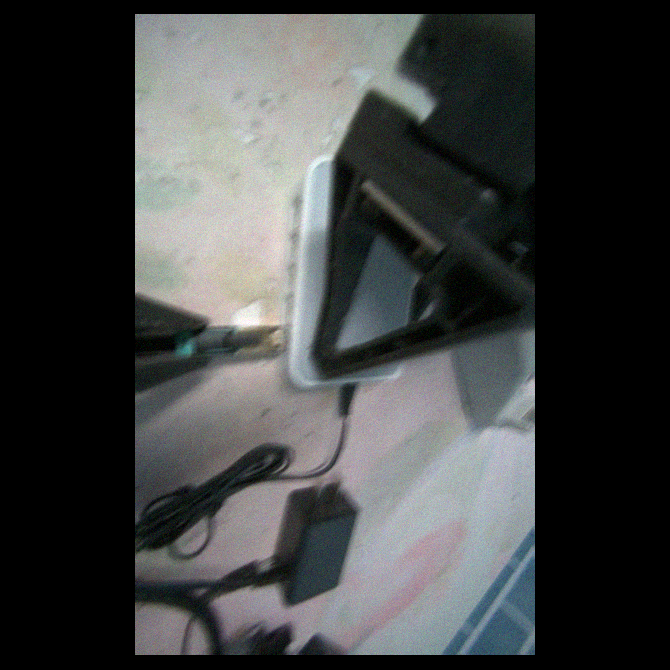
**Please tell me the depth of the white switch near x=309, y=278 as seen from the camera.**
As far as I can tell, the white switch near x=309, y=278 is 10.2 centimetres from the camera.

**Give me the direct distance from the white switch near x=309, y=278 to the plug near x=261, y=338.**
A straight line from the white switch near x=309, y=278 to the plug near x=261, y=338 would be 3.4 centimetres long.

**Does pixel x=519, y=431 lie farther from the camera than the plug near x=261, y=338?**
yes

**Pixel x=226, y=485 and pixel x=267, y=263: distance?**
The vector from pixel x=226, y=485 to pixel x=267, y=263 has a length of 10.8 centimetres.

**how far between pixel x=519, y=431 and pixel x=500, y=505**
Straight-line distance, pixel x=519, y=431 to pixel x=500, y=505: 18.7 centimetres.

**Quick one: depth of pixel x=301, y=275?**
The camera is separated from pixel x=301, y=275 by 10.0 centimetres.

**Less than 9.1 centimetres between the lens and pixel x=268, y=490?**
no

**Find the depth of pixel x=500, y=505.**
The distance from the camera to pixel x=500, y=505 comes out to 30.4 centimetres.

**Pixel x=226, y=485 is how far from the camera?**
The distance from the camera to pixel x=226, y=485 comes out to 10.5 centimetres.

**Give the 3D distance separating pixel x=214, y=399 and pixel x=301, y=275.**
A string stretched from pixel x=214, y=399 to pixel x=301, y=275 would measure 7.3 centimetres.

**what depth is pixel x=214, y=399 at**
From where the picture was taken, pixel x=214, y=399 is about 11.2 centimetres away.

